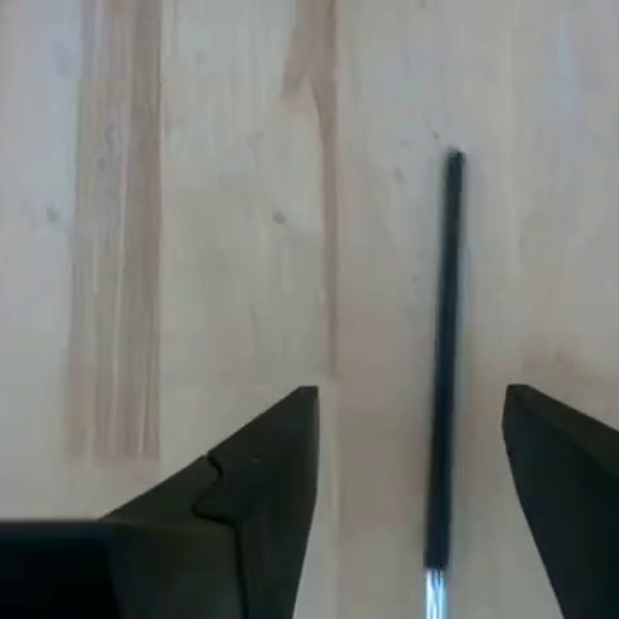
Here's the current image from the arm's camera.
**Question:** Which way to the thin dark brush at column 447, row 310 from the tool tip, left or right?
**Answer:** right

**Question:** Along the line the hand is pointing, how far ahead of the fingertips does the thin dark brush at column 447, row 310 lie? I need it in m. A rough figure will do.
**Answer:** roughly 0.03 m

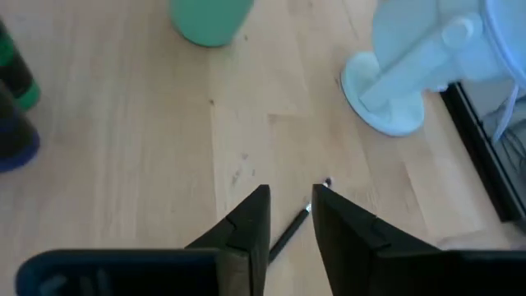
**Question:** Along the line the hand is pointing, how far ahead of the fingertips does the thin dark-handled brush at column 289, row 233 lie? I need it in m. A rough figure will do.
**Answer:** roughly 0.06 m

